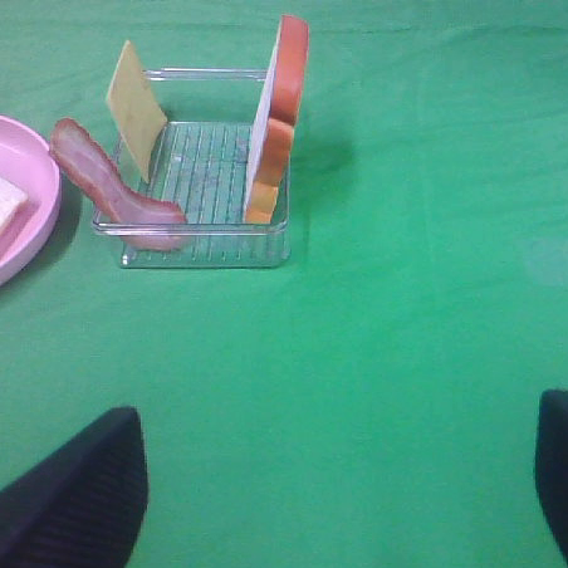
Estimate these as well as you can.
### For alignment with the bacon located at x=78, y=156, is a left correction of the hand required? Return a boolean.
true

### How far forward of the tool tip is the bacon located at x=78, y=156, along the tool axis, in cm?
32.5cm

